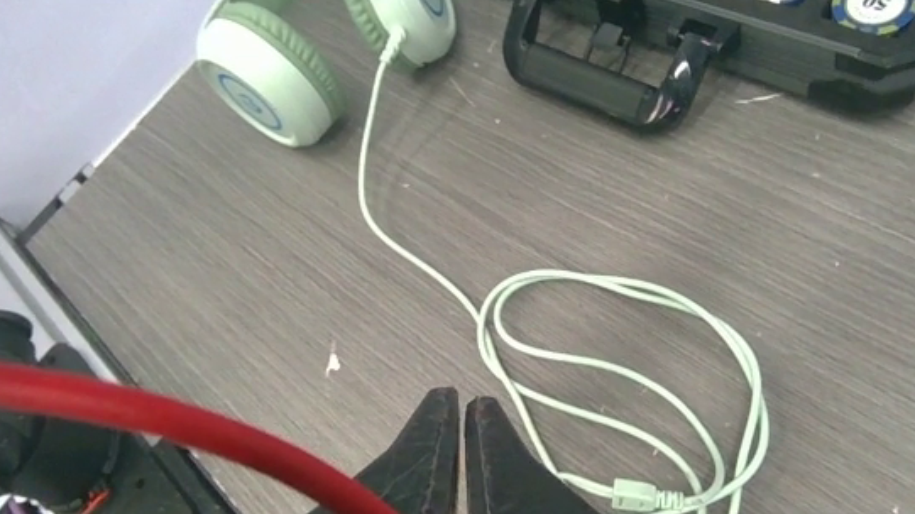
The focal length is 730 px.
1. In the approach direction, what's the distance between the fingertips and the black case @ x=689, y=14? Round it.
about 30 centimetres
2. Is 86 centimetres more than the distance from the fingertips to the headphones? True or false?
true
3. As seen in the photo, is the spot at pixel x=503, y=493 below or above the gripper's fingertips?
below
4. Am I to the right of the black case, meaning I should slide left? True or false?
false
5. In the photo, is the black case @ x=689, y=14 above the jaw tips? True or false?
true
